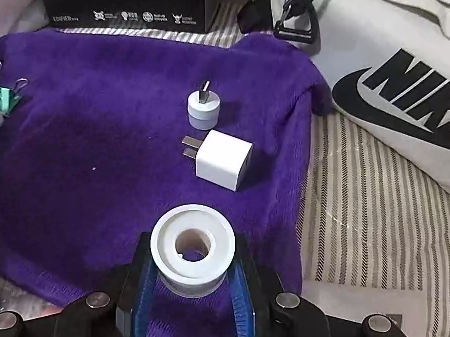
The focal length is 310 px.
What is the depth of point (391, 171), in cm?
20.7
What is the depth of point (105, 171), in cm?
21.1
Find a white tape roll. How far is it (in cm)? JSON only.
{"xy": [187, 228], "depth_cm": 10.4}
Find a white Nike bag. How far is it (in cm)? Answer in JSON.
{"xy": [445, 49], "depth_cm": 13.5}
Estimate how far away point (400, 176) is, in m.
0.204
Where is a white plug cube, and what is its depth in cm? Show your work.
Position in the image: (221, 156)
Edge pixels: (206, 180), (223, 133)
Size in pixels = √((223 - 206)² + (180 - 133)²) = 50 px
Real size ≈ 3.1 cm
Distance = focal length × real size / size in pixels = 310 × 3.1 / 50 = 19.2 cm
